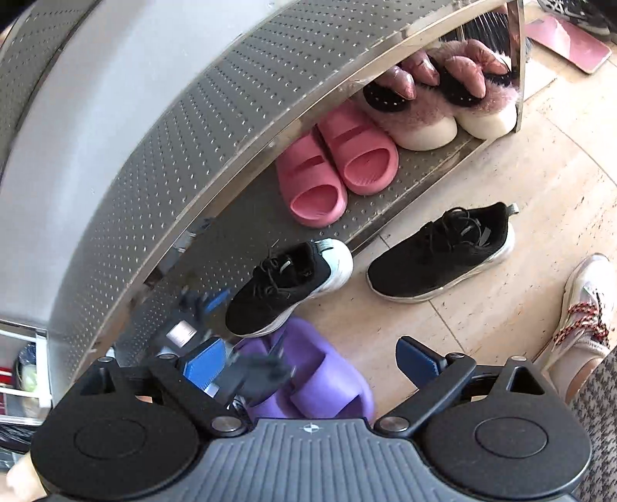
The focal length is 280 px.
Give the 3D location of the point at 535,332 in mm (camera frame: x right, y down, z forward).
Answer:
(313, 98, 329)

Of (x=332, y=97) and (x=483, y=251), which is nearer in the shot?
(x=332, y=97)

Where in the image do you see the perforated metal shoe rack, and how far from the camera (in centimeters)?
[216, 116], 28.0 centimeters

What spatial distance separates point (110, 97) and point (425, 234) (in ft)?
1.764

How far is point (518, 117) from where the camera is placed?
373mm

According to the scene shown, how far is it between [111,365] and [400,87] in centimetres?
41.9

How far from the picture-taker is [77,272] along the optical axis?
38.6cm

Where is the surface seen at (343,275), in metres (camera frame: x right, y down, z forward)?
(0.036, 0.015, 0.414)

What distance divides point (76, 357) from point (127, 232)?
22.7 centimetres

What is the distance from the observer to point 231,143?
0.248m

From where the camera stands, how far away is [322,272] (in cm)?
38.4

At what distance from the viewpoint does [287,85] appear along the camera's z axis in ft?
0.788

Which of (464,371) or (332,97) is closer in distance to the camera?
(464,371)

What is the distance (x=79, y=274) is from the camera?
0.376 meters

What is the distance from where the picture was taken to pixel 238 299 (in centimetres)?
45.6

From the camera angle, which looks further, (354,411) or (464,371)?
(354,411)

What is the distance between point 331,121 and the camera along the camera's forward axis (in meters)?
0.432

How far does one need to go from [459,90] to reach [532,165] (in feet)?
0.639
